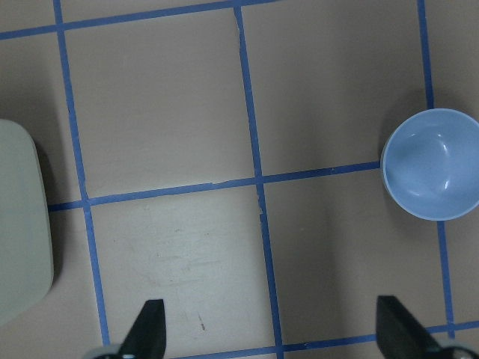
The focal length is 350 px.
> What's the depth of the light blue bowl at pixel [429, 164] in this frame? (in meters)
0.467
